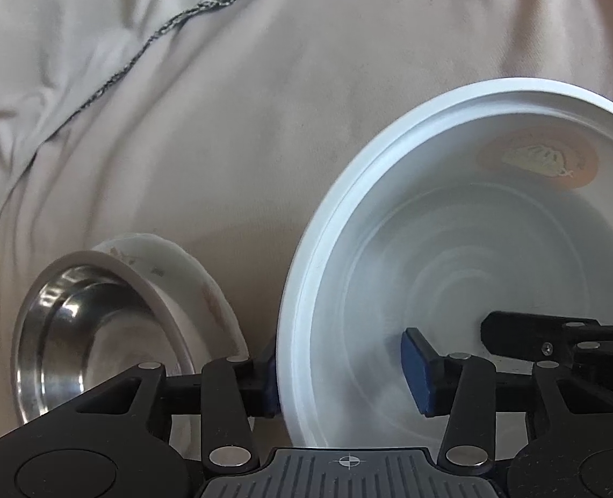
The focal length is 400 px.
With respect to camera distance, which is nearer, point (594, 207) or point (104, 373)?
point (594, 207)

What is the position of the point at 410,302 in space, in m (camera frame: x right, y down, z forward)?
(0.040, 0.021, 0.153)

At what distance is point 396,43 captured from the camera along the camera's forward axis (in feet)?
0.856

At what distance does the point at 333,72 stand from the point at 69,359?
0.281 metres

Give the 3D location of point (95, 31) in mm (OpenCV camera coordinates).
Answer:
(-228, -224, 335)

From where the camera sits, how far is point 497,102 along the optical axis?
3.84 inches

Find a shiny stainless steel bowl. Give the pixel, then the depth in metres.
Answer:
(83, 333), 0.247 metres

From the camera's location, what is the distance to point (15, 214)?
1.250 ft

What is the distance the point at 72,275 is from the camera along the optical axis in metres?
0.218

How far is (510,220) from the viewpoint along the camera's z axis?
0.463ft

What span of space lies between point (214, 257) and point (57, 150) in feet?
0.837

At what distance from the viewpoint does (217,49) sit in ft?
1.019

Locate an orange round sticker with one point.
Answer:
(536,157)

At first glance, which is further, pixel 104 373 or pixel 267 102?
pixel 267 102

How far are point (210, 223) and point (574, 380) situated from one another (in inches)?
9.45

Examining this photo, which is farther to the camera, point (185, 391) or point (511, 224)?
point (511, 224)

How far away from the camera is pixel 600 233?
11.8 centimetres

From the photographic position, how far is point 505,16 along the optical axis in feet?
0.783

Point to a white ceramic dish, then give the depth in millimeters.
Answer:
(186,275), 225 millimeters

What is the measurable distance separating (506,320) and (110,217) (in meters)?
0.293
